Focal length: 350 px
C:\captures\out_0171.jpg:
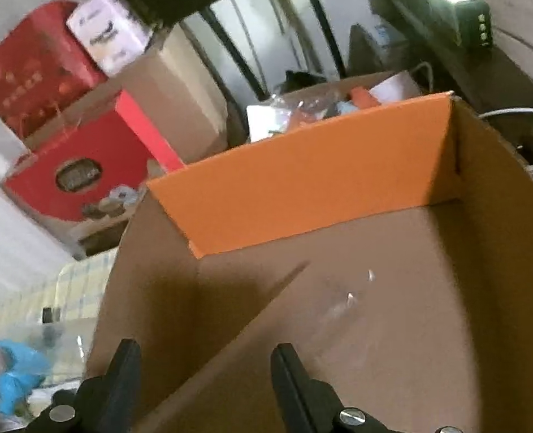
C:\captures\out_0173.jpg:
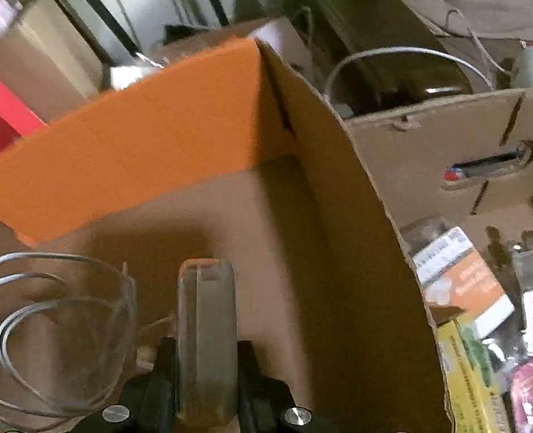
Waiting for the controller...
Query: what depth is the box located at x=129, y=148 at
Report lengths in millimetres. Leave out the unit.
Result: 204
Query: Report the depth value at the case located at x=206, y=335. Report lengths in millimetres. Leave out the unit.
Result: 102
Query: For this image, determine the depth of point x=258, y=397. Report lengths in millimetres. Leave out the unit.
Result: 84
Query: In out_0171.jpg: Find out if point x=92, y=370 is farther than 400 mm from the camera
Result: No.
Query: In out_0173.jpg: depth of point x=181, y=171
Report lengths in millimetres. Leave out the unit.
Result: 231
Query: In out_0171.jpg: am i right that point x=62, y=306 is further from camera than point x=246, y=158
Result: Yes.
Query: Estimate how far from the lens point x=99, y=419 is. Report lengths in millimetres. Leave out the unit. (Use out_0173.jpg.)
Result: 65
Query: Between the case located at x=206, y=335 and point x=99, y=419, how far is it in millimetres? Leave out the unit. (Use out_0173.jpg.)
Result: 43
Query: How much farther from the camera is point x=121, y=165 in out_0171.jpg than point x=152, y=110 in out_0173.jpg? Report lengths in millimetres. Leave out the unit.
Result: 418
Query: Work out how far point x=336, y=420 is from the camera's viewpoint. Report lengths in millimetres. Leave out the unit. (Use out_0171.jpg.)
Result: 75
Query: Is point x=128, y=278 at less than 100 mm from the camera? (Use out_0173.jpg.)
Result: No.
